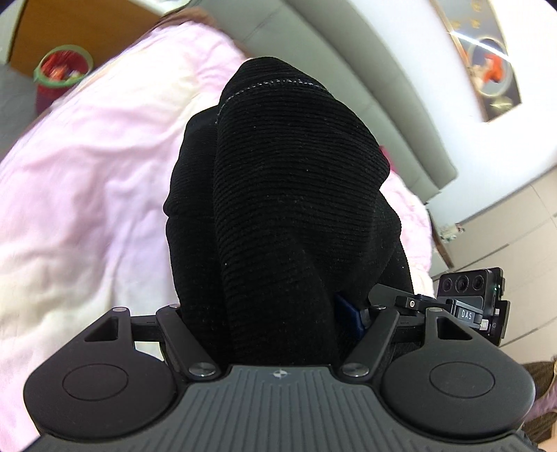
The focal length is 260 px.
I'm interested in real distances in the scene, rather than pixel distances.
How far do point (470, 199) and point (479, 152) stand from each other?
535mm

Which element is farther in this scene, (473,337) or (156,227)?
(156,227)

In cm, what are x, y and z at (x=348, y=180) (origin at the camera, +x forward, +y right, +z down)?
(9.7, 2.7, -2.0)

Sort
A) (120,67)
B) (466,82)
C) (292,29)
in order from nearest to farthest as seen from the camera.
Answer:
(120,67) < (292,29) < (466,82)

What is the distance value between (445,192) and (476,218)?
67.9 centimetres

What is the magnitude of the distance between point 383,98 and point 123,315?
4.536 ft

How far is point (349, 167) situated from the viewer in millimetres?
97

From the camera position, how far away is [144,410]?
0.042m

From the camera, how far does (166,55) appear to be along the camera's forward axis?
1.212 ft

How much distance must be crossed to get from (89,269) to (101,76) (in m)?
0.280

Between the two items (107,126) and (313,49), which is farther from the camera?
(313,49)

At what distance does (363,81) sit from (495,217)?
1.967m

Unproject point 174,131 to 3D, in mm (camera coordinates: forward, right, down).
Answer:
(363, -163, -160)

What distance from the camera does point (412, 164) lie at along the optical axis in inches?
55.09

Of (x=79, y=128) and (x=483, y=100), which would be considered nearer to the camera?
(x=79, y=128)

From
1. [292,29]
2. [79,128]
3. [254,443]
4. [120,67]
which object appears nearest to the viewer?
[254,443]

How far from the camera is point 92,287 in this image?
7.57 inches

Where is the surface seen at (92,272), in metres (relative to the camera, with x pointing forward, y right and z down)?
(0.199, -0.177, 0.038)

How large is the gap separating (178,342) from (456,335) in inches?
3.76

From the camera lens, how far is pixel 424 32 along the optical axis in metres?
0.900

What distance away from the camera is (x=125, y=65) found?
0.972 ft

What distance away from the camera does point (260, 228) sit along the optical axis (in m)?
0.090

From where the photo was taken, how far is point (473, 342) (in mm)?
60
